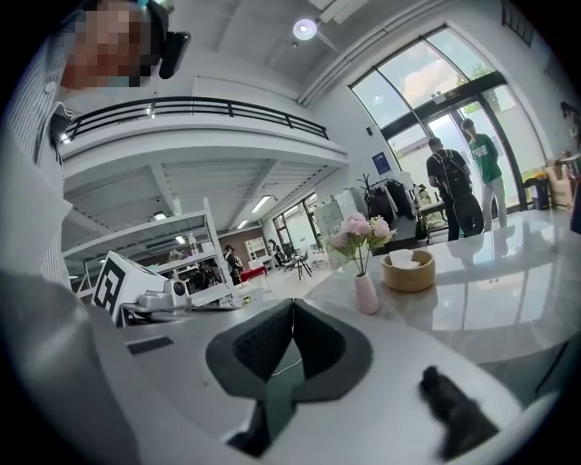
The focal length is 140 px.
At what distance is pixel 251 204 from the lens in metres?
3.988

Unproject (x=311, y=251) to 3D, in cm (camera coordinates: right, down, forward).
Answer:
(66.8, 70.5, 485.2)

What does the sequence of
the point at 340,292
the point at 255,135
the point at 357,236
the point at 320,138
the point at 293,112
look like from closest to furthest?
the point at 357,236 < the point at 340,292 < the point at 255,135 < the point at 320,138 < the point at 293,112

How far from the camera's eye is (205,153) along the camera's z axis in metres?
1.454

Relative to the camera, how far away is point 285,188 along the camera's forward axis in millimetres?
4355

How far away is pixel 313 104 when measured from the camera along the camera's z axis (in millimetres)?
3491

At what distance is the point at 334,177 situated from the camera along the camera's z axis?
371.1 cm

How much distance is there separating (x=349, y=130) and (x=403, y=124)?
1353mm

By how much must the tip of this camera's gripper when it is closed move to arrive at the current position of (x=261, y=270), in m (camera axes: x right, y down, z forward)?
(-0.882, 1.046, 3.646)

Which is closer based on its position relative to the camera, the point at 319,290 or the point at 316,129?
the point at 319,290

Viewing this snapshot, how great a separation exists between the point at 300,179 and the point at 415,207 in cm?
314.5

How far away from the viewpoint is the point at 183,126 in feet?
3.730

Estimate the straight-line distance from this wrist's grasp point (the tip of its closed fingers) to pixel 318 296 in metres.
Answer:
0.560

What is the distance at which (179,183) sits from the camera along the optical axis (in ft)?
6.647

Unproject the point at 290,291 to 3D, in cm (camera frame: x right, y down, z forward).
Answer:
(-6.1, 160.8, 346.0)

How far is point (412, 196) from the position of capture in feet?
7.889

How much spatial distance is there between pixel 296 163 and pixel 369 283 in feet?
10.719

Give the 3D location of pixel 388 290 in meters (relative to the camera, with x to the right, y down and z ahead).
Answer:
(0.345, 0.212, 0.414)

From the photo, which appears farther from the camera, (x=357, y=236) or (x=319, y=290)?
(x=319, y=290)

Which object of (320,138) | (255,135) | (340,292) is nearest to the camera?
(340,292)

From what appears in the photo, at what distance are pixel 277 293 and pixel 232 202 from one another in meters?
2.948

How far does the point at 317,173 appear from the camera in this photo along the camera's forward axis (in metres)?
4.003

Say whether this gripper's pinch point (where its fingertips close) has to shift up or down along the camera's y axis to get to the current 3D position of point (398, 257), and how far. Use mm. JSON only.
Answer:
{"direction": "down", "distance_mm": 46}

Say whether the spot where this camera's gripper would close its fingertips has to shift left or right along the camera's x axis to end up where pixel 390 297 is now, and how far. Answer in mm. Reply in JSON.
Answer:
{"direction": "right", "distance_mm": 330}

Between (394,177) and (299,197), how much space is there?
9.979ft

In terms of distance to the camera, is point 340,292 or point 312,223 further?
point 312,223

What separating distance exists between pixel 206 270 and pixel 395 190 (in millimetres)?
3685
